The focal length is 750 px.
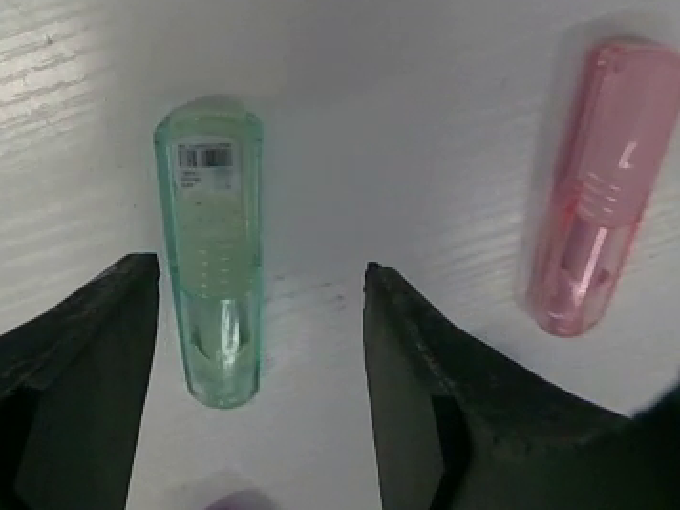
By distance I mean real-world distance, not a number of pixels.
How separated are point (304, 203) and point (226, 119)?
0.107ft

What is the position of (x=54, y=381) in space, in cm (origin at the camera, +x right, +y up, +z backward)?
(-3.3, -1.5, -8.6)

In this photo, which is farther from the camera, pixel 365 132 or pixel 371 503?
pixel 371 503

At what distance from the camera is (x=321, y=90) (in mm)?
192

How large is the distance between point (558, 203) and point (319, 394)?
0.088 metres

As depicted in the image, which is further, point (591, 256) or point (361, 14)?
point (591, 256)

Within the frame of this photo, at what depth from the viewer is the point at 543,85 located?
0.664 feet

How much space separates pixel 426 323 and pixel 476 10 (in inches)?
4.42

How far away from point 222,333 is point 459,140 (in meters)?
0.082

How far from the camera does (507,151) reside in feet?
0.681

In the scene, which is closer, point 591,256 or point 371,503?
point 591,256

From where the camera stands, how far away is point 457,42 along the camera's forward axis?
0.636ft

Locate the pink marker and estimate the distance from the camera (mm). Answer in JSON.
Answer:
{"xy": [608, 186], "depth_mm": 207}

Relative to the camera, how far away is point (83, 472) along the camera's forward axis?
0.099m

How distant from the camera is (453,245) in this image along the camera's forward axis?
0.215 m

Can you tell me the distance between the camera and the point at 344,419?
0.231 meters

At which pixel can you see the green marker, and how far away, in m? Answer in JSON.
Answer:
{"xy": [209, 253], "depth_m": 0.190}

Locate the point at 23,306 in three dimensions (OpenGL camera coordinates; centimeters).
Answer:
(-8.6, -1.4, -19.9)

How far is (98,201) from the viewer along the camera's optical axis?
192 millimetres
